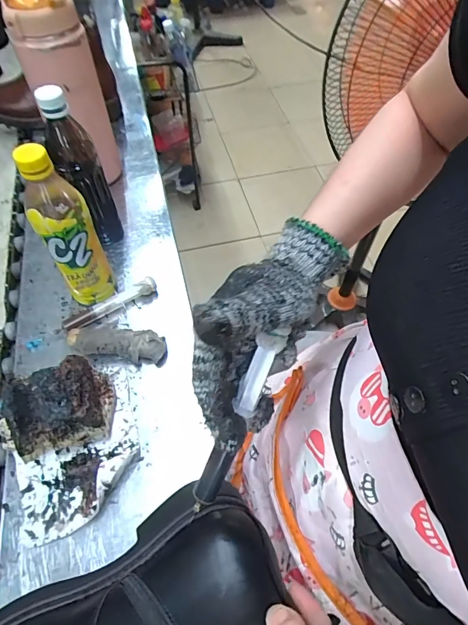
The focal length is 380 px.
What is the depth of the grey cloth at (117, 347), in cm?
46.9
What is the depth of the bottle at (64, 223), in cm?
44.3
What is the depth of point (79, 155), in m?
0.482
